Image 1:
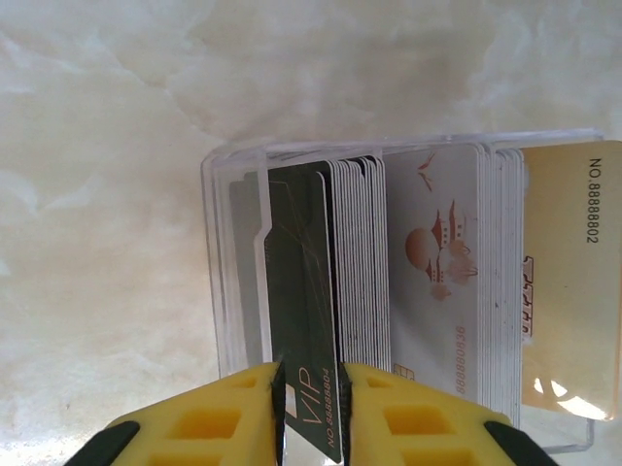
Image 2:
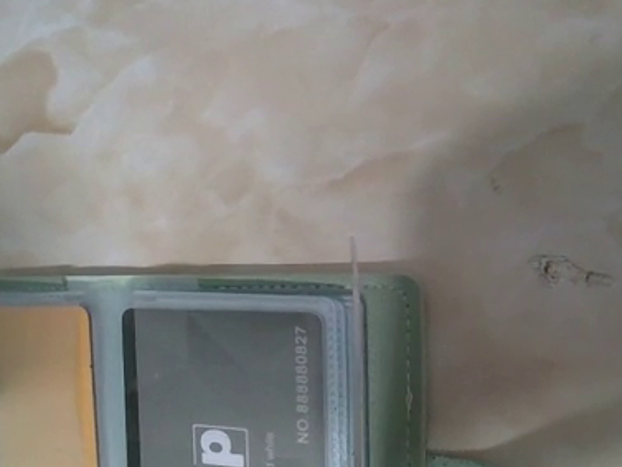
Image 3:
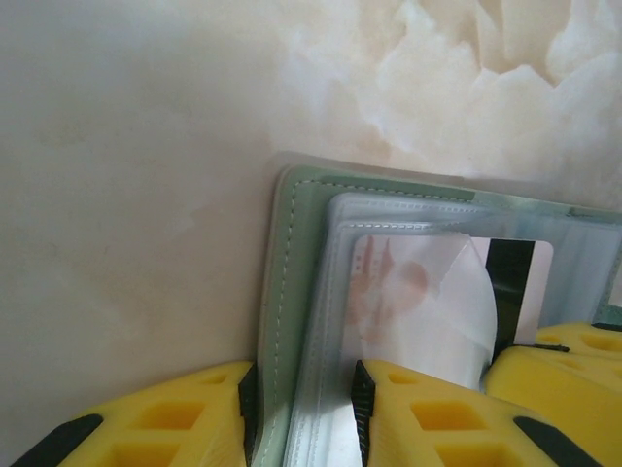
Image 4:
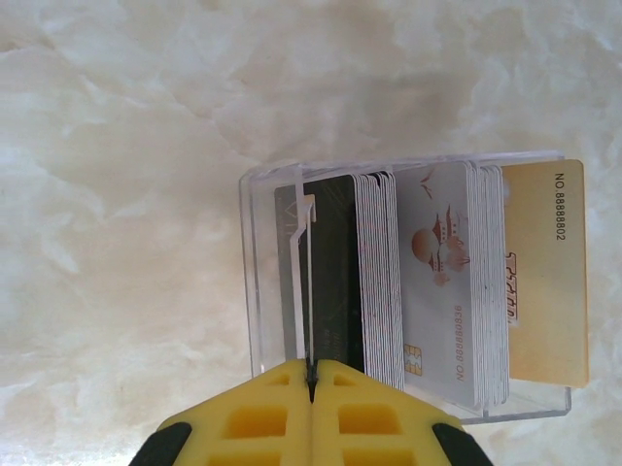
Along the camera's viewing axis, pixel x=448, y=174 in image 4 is 128 millimetres out.
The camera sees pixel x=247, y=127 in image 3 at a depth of 74 millimetres.
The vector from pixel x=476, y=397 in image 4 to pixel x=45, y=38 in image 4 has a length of 215 millimetres.
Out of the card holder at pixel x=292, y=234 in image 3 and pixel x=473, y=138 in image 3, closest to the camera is the card holder at pixel x=292, y=234 in image 3.
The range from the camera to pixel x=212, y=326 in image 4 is 176 millimetres.
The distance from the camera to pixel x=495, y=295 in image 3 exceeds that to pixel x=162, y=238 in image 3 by 27 millimetres.
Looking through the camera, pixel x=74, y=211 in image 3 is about 64 millimetres away.
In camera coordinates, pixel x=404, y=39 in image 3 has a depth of 84 millimetres.
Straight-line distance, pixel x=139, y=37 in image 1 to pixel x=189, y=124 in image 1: 35 millimetres.
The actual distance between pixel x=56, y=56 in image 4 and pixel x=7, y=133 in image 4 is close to 38 millimetres.
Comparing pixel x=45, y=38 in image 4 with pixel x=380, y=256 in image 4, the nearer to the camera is pixel x=380, y=256 in image 4.
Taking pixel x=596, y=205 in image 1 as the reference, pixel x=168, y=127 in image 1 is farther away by 30 millimetres.
